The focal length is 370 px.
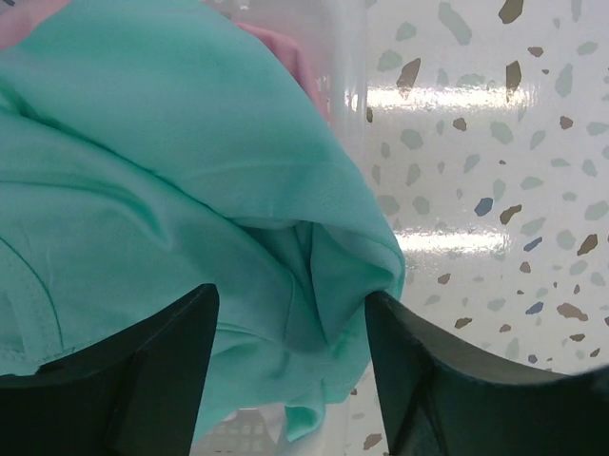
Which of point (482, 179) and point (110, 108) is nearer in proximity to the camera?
point (110, 108)

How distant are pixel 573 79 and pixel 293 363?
27.2 centimetres

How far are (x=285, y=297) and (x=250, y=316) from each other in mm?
18

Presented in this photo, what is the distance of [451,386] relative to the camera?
2.43 inches

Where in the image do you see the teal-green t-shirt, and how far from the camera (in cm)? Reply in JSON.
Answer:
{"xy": [172, 190], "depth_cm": 15.6}

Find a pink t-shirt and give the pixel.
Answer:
[286,52]

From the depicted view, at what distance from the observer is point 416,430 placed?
3.16 inches

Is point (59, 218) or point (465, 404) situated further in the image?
point (59, 218)

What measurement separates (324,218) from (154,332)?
6.8cm

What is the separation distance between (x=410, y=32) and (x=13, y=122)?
0.758ft

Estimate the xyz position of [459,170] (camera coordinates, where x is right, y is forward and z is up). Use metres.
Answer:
(0.110, 0.274, 0.045)

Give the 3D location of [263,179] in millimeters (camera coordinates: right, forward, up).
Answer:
(-19, 149, 21)

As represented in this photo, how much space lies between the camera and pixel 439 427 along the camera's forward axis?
0.067 meters

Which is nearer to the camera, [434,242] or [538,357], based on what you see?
[434,242]

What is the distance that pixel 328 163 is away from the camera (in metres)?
0.139

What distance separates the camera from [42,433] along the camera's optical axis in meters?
0.054

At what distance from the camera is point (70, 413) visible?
2.18 inches

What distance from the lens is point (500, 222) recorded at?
0.939ft

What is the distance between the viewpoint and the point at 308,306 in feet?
0.536
